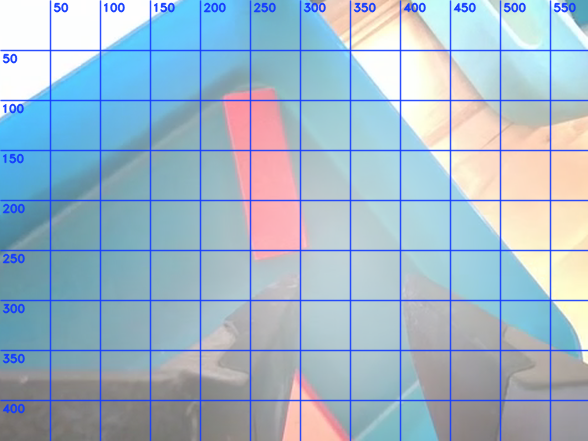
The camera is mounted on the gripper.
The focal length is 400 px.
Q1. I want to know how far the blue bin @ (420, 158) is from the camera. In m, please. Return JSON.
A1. {"answer_m": 0.14}

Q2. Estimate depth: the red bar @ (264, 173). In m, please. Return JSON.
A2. {"answer_m": 0.18}

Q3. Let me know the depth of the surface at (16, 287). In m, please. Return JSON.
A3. {"answer_m": 0.18}

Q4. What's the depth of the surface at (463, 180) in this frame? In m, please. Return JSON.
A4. {"answer_m": 0.20}

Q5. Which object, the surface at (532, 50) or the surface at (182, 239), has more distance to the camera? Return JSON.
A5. {"answer": "surface at (182, 239)"}

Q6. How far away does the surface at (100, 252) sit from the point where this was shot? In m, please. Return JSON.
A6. {"answer_m": 0.19}

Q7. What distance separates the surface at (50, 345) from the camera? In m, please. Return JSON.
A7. {"answer_m": 0.18}

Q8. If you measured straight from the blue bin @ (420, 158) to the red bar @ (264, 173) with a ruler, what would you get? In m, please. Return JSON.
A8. {"answer_m": 0.07}

